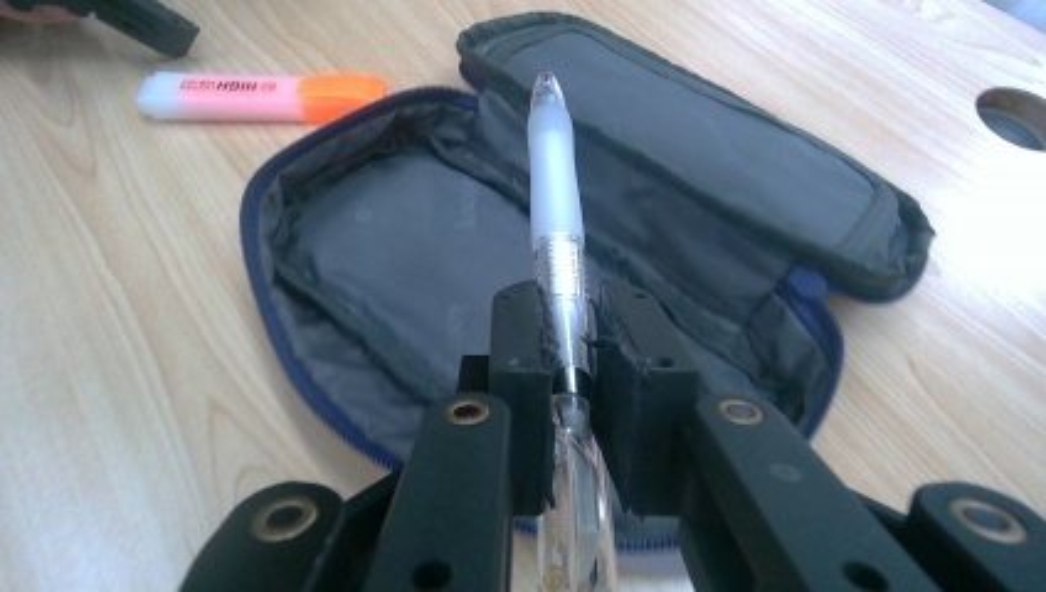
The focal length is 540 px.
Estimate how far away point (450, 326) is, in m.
0.21
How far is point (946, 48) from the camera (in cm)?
32.2
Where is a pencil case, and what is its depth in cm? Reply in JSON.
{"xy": [743, 220], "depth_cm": 19.8}
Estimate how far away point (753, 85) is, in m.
0.30
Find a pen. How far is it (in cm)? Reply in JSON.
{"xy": [186, 97], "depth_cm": 26.5}
